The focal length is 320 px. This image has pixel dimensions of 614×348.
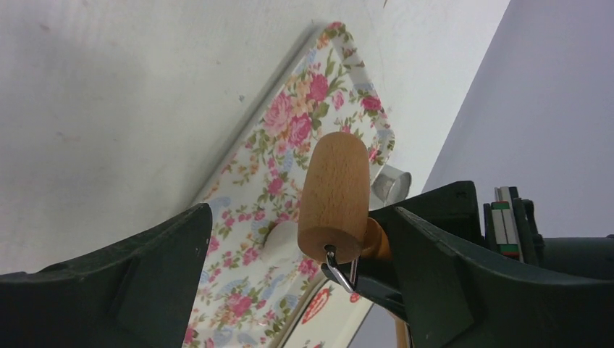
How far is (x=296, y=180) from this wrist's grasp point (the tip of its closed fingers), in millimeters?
160

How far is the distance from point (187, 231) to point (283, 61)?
16.6 cm

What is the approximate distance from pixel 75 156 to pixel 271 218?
173 millimetres

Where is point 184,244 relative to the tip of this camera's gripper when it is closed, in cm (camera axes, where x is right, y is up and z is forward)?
(-4.1, -0.8, -3.3)

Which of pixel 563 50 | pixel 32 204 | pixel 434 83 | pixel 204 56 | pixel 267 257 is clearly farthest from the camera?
pixel 563 50

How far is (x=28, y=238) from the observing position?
0.17 m

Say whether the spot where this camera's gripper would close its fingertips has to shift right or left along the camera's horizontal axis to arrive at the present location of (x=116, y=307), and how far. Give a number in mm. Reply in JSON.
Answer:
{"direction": "left", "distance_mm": 42}

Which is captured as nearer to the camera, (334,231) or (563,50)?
(334,231)

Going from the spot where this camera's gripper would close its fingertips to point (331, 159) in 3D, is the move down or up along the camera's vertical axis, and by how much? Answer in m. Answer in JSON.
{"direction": "up", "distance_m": 0.026}

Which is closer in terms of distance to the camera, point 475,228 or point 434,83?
point 475,228

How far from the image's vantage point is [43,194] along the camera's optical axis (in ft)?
0.53

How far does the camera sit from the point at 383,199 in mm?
410

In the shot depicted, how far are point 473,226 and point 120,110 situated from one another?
0.646 feet

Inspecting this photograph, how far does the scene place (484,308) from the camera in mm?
70

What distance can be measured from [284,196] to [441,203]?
166 mm

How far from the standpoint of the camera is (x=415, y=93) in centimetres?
42.3

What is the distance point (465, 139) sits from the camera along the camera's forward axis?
0.62 metres

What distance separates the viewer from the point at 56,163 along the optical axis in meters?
0.16

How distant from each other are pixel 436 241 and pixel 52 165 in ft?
0.60

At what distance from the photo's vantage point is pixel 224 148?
0.23 m

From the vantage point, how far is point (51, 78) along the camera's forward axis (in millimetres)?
146

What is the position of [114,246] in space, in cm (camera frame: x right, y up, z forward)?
(-5.7, -2.2, 9.3)

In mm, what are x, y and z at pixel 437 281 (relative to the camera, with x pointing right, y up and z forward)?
(40, -33, 94)

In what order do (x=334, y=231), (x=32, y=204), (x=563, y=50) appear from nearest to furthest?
1. (x=334, y=231)
2. (x=32, y=204)
3. (x=563, y=50)

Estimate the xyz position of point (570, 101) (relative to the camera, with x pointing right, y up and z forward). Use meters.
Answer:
(0.453, 0.124, 0.529)

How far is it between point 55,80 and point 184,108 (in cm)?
6.7

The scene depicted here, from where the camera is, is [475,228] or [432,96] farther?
[432,96]
